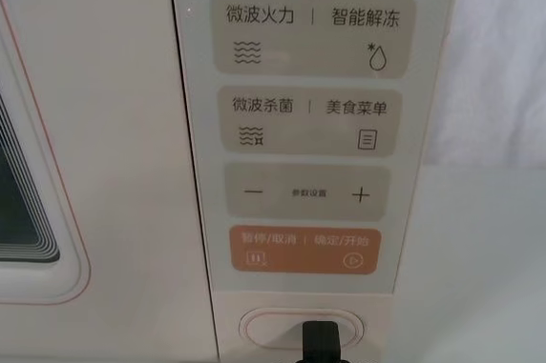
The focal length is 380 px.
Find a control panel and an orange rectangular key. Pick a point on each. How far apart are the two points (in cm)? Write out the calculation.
Control panel: pixel (306, 142), depth ≈ 12.6 cm
Orange rectangular key: pixel (306, 249), depth ≈ 14.9 cm
Gap across the image ≈ 3.9 cm
Depth gap = 14.9 - 12.6 = 2.3 cm
Total distance = √(gap across the image² + depth gap²) = √(3.9² + 2.3²) = 4.5 cm
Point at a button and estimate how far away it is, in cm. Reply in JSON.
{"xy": [268, 329], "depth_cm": 17.3}
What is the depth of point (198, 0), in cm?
10.5
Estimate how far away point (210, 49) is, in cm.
11.1
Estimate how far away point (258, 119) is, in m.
0.122
